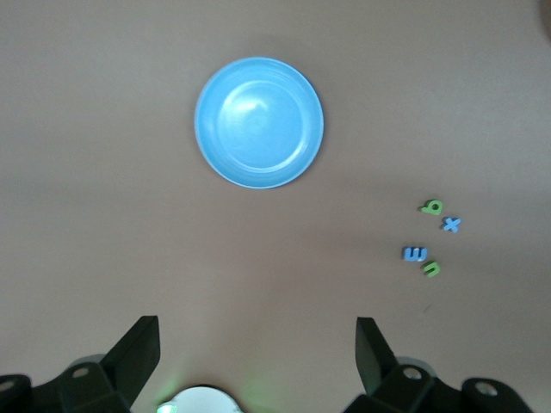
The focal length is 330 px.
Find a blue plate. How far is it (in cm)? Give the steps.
Location: (259, 115)
Edge pixels: (259, 57), (259, 188)
Size in pixels = 188 - 57 = 131 px
Physical size ~ 19.8 cm
Depth = focal length * physical size / size in pixels = 330 * 19.8 / 131 = 49.9 cm
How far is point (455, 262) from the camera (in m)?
0.590
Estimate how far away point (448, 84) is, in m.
0.518
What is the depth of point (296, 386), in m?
0.665
